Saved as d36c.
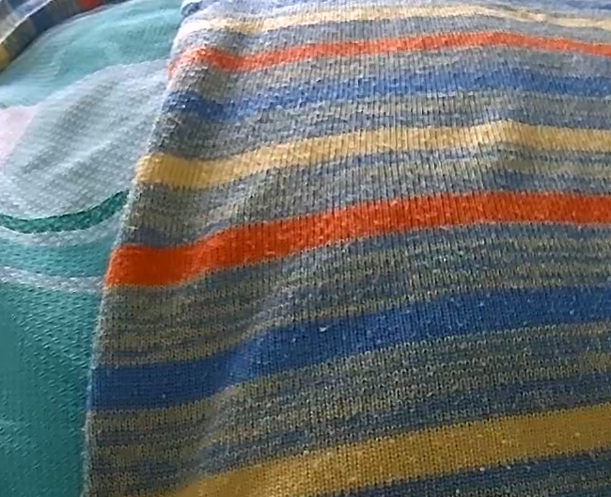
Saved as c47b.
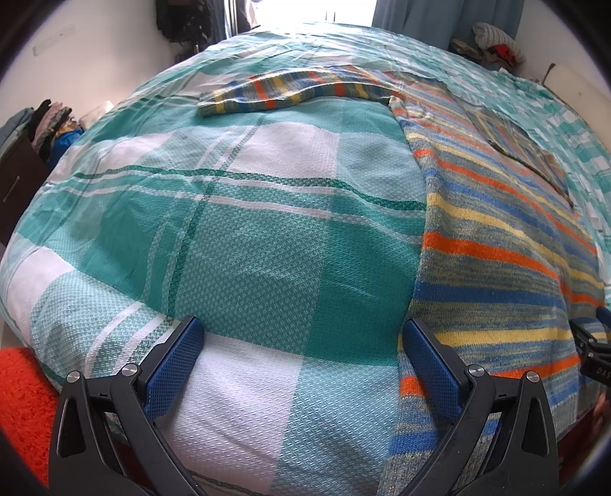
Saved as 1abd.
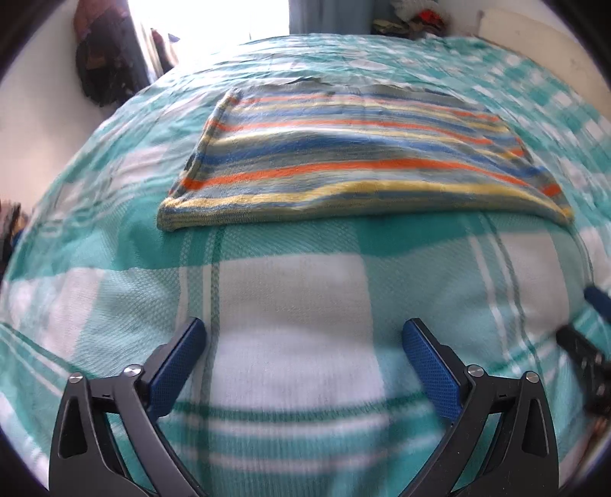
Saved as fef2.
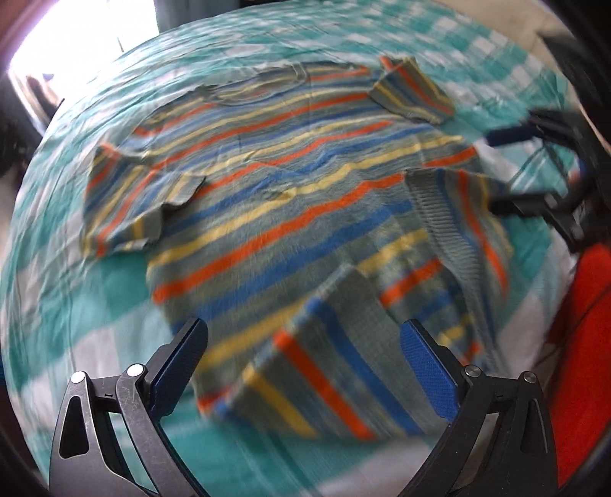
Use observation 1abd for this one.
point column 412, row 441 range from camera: 6.5 cm
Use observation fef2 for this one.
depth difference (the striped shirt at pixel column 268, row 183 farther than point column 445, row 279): 3.7 cm
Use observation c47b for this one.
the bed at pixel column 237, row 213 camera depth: 12.0 cm
